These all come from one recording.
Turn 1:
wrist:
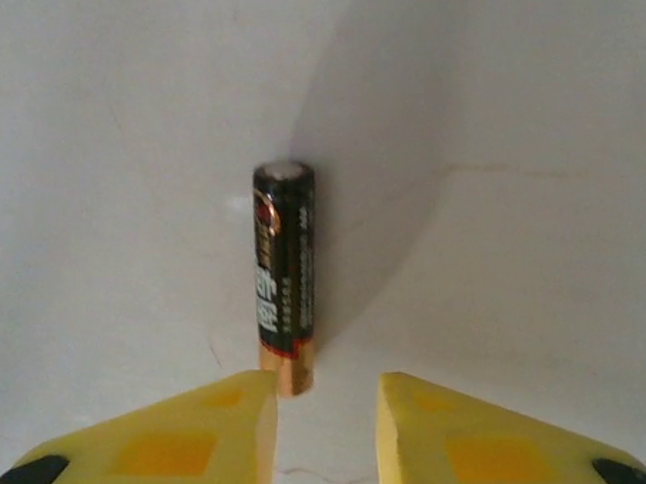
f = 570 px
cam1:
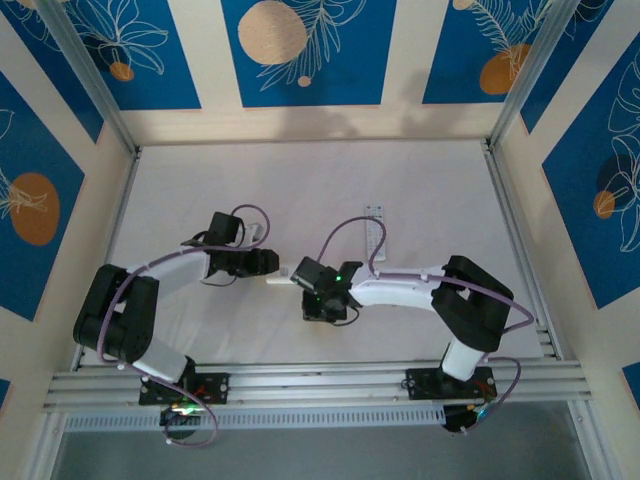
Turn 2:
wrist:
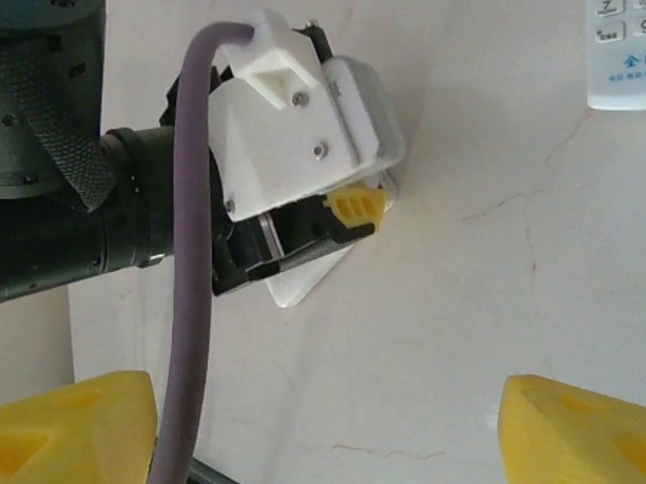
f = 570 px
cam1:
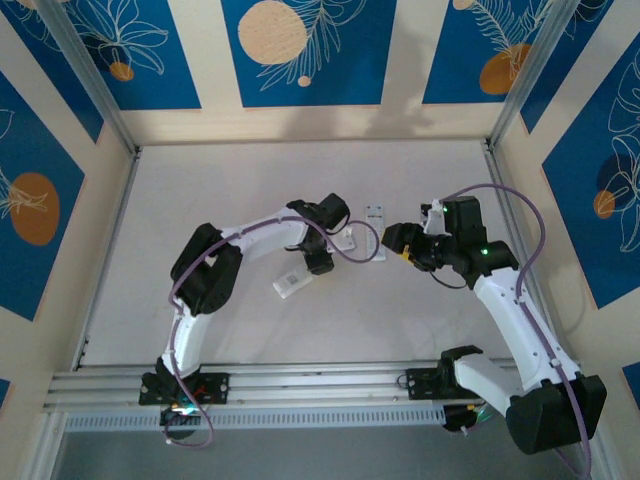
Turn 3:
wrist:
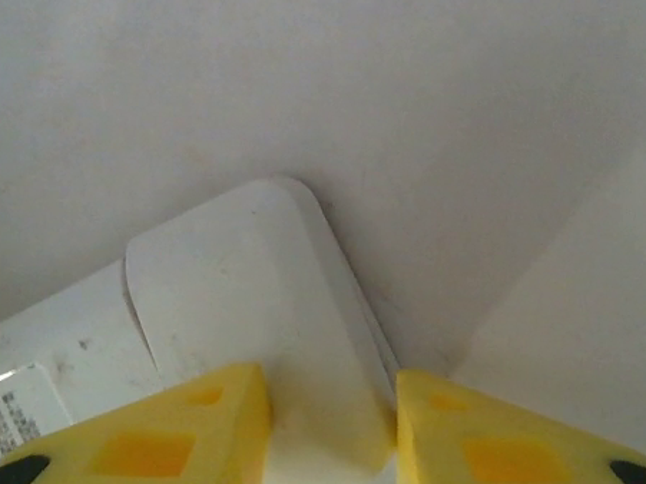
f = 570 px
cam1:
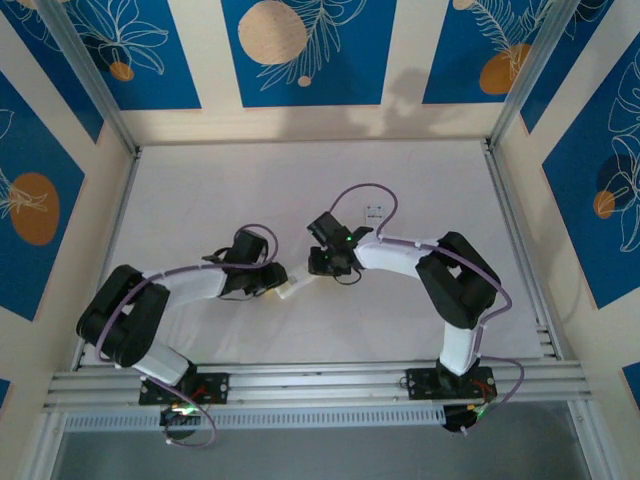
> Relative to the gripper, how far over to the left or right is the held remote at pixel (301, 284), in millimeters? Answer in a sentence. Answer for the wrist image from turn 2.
That's 16mm left.
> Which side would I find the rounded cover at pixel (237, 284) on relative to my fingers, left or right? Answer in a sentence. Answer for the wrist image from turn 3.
That's left.
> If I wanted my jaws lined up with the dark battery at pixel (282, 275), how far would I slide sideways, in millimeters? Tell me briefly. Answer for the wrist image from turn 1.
Looks like 8mm left.
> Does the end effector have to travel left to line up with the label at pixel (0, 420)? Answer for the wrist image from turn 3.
Yes
